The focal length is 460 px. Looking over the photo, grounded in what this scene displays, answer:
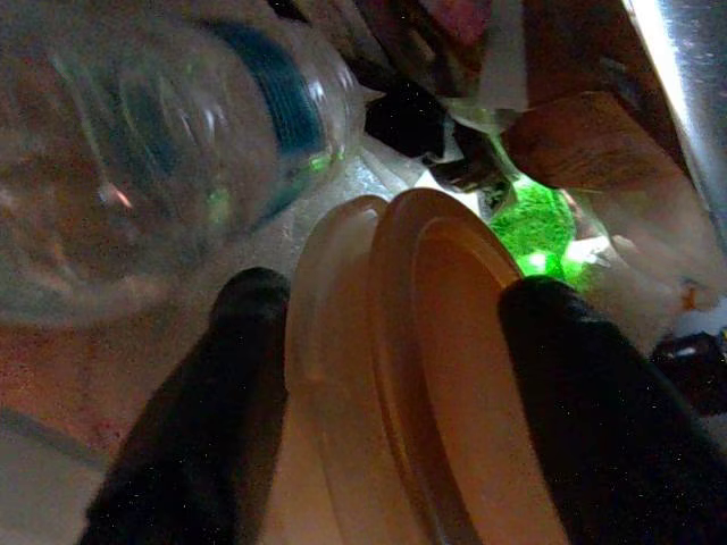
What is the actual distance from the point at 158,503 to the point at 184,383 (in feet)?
0.050

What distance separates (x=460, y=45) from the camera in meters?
0.262

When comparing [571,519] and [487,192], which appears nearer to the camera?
[571,519]

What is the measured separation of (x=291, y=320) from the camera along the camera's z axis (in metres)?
0.085

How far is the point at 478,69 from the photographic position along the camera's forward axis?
0.267 meters

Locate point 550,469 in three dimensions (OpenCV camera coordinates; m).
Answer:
(0.029, 0.032, 0.074)

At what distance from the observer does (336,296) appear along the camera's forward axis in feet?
0.295

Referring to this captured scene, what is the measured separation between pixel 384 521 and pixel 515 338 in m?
0.043

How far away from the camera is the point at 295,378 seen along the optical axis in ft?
0.267

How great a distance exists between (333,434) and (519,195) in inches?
12.54

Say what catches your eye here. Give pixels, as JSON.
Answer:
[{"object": "clear plastic bottle", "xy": [148, 148]}]

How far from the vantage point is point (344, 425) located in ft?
0.256

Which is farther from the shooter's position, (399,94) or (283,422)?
(399,94)

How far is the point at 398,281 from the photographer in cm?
9.2

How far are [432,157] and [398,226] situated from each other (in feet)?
0.635

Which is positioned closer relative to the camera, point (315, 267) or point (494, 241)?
point (315, 267)

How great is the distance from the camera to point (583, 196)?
0.346 m

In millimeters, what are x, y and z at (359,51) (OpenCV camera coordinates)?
(-5, -121, 256)
